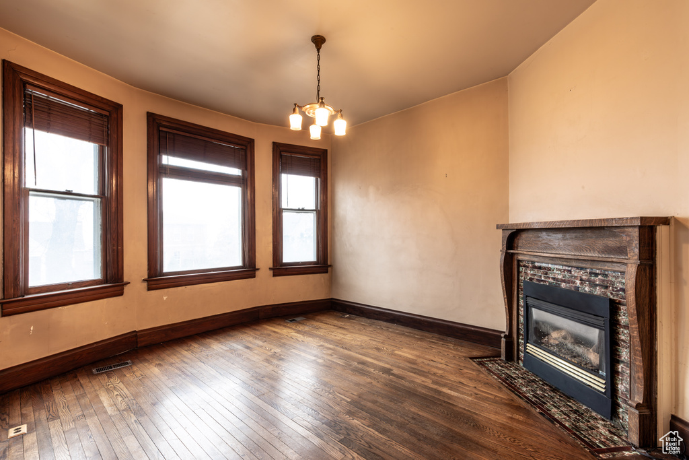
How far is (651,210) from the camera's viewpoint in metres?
2.01

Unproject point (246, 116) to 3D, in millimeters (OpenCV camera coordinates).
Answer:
(-1476, -1704, 4664)

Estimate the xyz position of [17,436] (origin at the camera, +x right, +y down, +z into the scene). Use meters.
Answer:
(-2.17, 1.37, 2.06)

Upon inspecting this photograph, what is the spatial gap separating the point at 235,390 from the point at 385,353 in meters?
1.61

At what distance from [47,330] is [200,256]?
5.63ft

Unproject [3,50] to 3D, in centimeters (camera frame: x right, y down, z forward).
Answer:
(-293, -155, 266)

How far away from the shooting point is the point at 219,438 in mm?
2020

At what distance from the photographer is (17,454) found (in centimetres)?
189

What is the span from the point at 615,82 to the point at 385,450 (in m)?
2.97

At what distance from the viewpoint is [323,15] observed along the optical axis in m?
2.55

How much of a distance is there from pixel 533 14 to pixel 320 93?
2.33 metres

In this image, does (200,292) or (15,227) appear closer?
(15,227)

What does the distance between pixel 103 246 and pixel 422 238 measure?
3.86 m

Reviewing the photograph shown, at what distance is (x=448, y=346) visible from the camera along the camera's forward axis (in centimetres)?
365

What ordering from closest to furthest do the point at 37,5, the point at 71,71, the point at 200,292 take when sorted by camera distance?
the point at 37,5, the point at 71,71, the point at 200,292

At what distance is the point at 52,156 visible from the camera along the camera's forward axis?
3.02 metres

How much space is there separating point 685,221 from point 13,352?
5.09 m

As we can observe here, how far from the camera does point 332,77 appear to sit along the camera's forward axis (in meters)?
3.56

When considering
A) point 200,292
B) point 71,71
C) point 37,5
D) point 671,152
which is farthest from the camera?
point 200,292

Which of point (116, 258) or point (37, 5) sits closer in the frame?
point (37, 5)

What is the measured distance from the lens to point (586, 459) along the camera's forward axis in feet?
5.84

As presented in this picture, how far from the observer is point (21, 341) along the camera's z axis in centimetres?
275

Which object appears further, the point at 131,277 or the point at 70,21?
the point at 131,277
